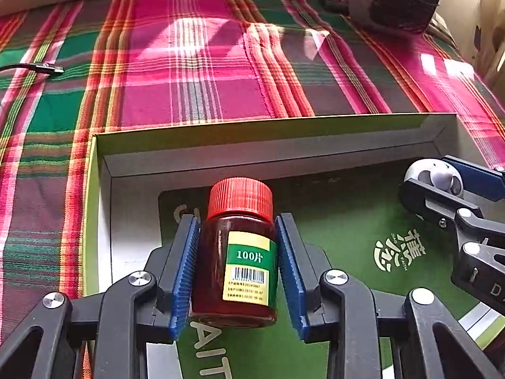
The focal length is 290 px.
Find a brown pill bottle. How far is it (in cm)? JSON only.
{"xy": [235, 267], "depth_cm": 9.1}
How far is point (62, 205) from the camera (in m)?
0.14
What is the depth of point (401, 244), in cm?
14.3
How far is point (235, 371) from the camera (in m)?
0.10
